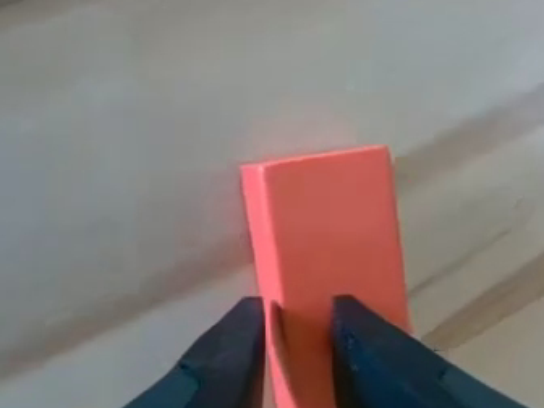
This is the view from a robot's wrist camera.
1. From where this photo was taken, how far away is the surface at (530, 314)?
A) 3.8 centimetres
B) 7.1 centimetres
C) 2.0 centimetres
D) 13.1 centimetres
D) 13.1 centimetres
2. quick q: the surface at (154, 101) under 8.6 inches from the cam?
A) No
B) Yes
B) Yes
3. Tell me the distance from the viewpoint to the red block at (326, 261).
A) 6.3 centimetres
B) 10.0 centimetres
B) 10.0 centimetres
